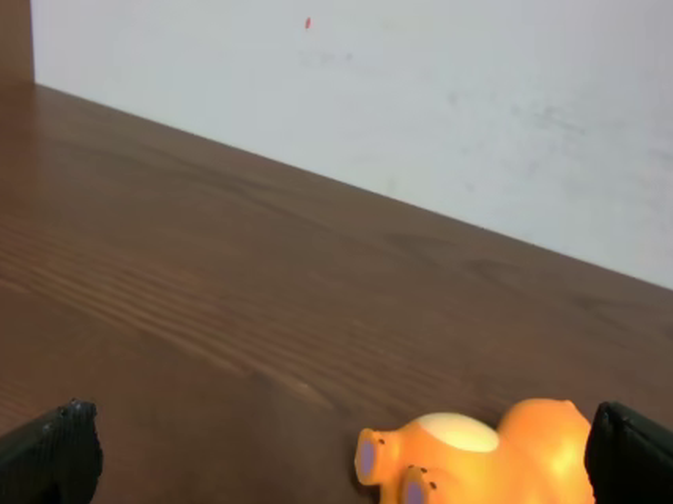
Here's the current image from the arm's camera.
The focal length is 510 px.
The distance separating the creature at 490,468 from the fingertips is 16 cm.
